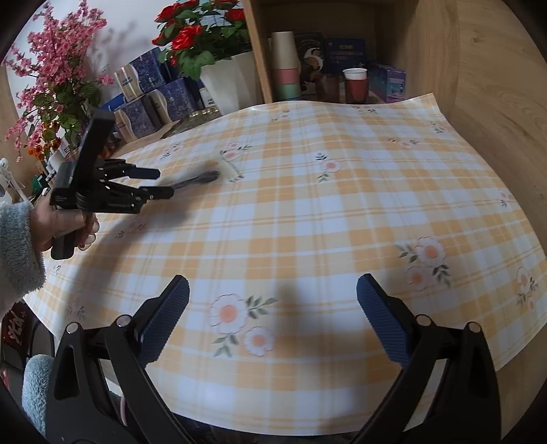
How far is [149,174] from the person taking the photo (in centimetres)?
29.0

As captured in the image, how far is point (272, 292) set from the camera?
184mm

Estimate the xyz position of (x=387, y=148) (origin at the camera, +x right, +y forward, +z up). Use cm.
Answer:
(19.0, 30.5, 11.9)

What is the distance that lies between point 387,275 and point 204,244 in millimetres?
199

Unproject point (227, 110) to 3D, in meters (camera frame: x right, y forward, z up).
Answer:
(-0.127, 0.514, 0.298)

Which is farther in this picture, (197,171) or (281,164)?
(197,171)

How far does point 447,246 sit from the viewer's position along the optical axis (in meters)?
0.173

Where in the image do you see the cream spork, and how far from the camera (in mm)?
(229, 167), 332 mm

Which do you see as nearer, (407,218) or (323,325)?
(323,325)

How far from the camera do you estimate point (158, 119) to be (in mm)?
689

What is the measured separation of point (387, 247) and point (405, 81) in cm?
57.2

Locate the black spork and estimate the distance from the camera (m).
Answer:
(202, 178), 0.327 m

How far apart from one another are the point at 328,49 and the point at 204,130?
1.631 ft

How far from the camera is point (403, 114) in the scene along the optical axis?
0.397 meters

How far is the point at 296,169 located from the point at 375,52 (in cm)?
69.6

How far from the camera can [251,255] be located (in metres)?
0.215

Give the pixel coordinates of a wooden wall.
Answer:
[496,120]

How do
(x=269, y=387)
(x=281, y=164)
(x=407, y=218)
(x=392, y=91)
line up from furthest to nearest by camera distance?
1. (x=392, y=91)
2. (x=281, y=164)
3. (x=407, y=218)
4. (x=269, y=387)

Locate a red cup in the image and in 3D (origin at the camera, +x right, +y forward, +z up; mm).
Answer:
(356,85), at (215, 442, 350)

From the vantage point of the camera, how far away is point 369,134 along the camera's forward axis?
340 mm

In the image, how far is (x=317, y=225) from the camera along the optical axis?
225mm
